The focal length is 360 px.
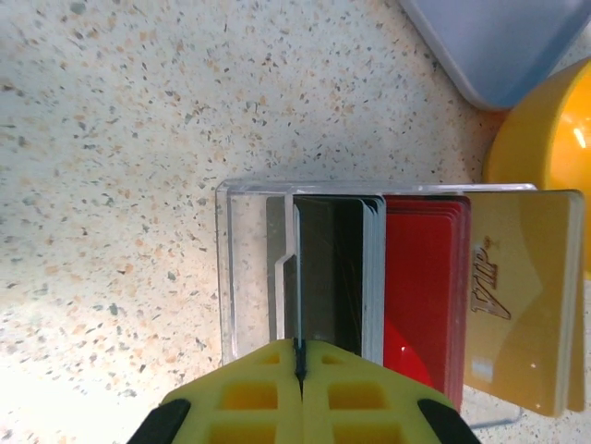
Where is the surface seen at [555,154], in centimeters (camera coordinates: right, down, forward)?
(16.0, -4.4, 22.1)

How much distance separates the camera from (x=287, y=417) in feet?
0.190

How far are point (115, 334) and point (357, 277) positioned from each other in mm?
105

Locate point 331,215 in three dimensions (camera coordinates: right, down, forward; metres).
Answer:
(0.012, -0.003, 0.125)

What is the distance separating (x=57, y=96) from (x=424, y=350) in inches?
6.74

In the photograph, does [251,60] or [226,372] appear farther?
[251,60]

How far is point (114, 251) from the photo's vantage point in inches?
5.84

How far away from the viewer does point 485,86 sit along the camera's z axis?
204 mm

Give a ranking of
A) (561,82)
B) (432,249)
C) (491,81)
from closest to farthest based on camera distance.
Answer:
1. (432,249)
2. (561,82)
3. (491,81)

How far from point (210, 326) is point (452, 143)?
0.165 meters

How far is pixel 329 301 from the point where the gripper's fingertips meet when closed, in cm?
3.7

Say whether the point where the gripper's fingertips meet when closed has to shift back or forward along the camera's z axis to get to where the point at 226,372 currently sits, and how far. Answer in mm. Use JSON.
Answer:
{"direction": "back", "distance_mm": 20}

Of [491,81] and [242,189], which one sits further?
[491,81]

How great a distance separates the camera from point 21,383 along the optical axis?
5.56 inches

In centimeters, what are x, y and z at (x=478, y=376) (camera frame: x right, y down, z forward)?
(7.9, 6.5, 15.5)

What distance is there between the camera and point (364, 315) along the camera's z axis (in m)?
0.130

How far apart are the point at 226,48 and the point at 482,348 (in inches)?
6.65

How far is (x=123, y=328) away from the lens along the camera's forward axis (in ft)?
0.501

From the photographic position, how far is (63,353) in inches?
5.73

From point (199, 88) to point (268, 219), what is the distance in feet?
0.213

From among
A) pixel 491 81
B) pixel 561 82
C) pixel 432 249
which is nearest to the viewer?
pixel 432 249

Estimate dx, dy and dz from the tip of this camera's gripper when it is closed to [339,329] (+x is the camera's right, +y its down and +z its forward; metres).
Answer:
(0.014, 0.003, 0.037)

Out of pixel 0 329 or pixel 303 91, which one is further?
pixel 303 91

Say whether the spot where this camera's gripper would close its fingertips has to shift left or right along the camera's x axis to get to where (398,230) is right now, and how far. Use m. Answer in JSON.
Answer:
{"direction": "right", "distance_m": 0.038}

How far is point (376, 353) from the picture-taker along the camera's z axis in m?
0.131

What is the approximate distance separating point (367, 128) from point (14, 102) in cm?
15.0

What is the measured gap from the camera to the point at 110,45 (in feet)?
0.460
